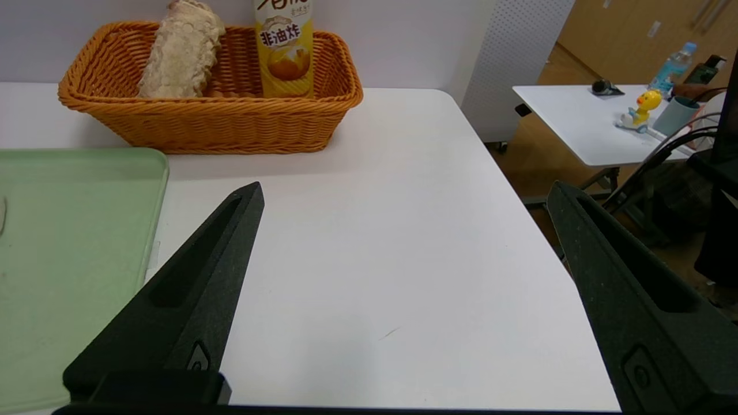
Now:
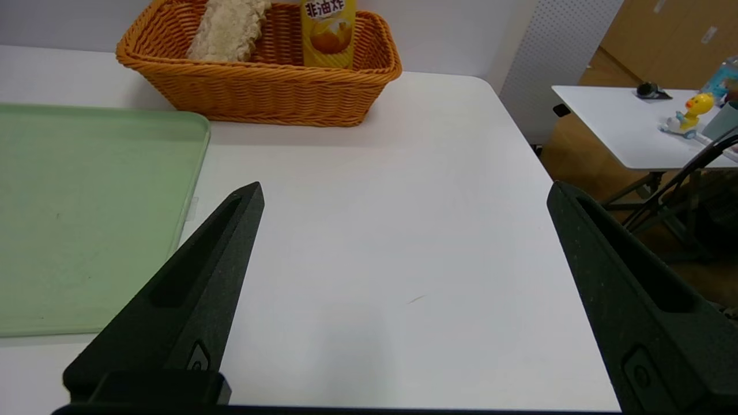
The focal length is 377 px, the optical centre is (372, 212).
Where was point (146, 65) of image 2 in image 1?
[93, 107]
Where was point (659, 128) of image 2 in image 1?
[614, 124]
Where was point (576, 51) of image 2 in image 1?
[533, 50]
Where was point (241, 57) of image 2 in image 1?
[197, 87]
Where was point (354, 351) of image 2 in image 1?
[330, 396]
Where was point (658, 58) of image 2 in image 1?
[610, 52]
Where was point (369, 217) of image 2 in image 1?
[338, 248]
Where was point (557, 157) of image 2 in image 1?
[522, 152]
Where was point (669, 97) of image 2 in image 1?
[621, 93]
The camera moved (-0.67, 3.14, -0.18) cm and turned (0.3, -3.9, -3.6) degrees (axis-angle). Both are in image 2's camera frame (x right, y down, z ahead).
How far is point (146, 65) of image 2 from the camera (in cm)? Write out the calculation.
In image 1: (93, 107)
Lens distortion: small
Without the rotation = (93, 107) rotated by (-0.3, 3.9, 3.6) degrees = (138, 98)
Shift in y = 98 - 65 = 33 px
Pixels from centre = 98 - 212 = -114 px
Depth = (focal length · move down - pixels from centre · move ahead) / shift = (377 · 3.14 - (-114) · (-0.18)) / 33 = (1183.78 - 20.52) / 33 = 1163.26 / 33 = 35.3 cm
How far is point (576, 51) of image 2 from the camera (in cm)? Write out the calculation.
In image 1: (533, 50)
Lens distortion: small
Without the rotation = (533, 50) rotated by (-0.3, 3.9, 3.6) degrees = (574, 59)
Shift in y = 59 - 51 = 8 px, too small to triangulate
Depth ≈ 144.3 cm
